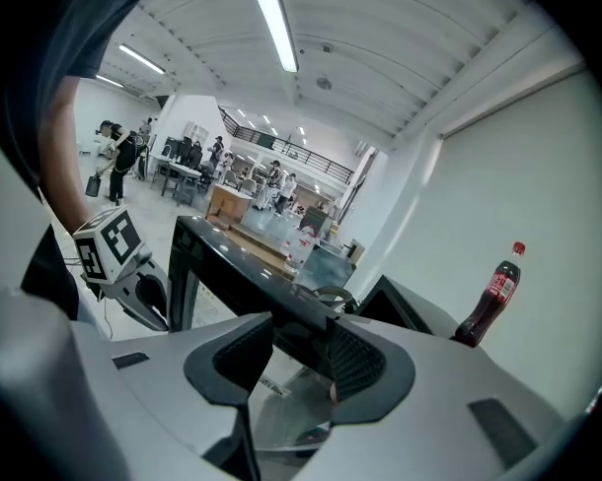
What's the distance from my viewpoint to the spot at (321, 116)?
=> 85.8 inches.
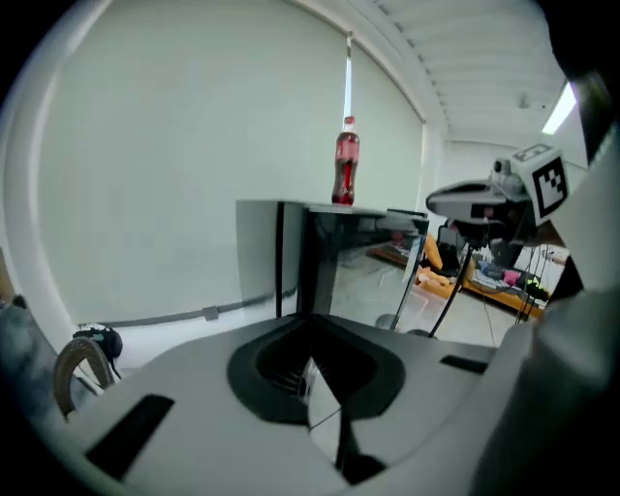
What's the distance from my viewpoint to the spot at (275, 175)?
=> 25.8 inches.
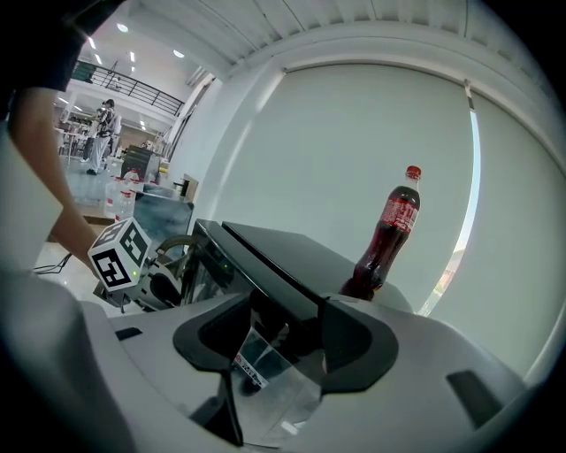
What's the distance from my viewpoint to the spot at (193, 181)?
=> 43.3 inches.
